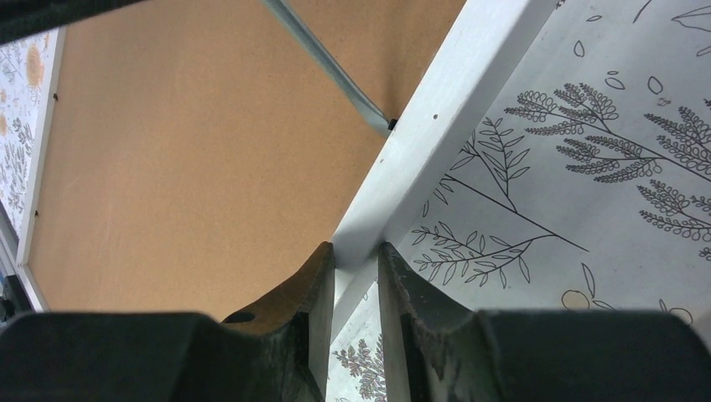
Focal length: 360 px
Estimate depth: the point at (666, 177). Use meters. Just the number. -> 0.110
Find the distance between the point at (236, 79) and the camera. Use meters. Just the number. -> 0.196
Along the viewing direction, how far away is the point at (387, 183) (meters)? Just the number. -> 0.136
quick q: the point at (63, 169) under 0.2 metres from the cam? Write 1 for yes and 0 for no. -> 0
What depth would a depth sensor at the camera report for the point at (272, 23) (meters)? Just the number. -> 0.178
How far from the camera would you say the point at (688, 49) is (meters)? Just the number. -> 0.105
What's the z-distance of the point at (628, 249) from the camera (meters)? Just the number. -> 0.116
